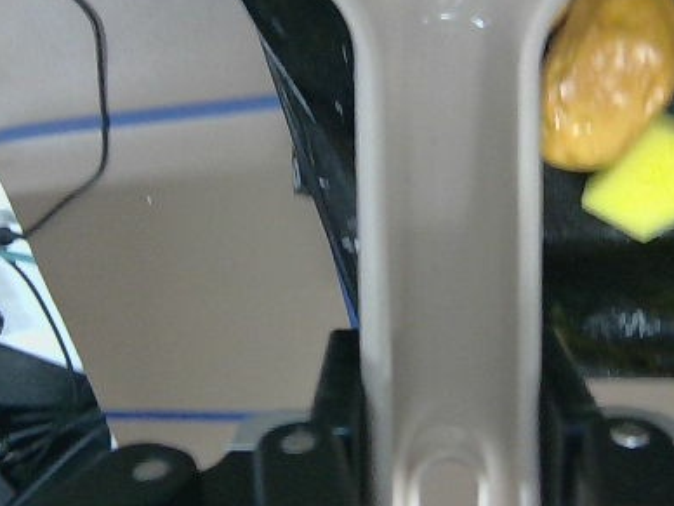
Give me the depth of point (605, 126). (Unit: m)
0.356 meters
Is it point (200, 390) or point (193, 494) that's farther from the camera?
point (200, 390)
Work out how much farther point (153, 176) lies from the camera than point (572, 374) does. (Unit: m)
0.371 meters
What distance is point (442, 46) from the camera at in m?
0.139 meters
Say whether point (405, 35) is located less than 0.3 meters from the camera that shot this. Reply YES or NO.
YES
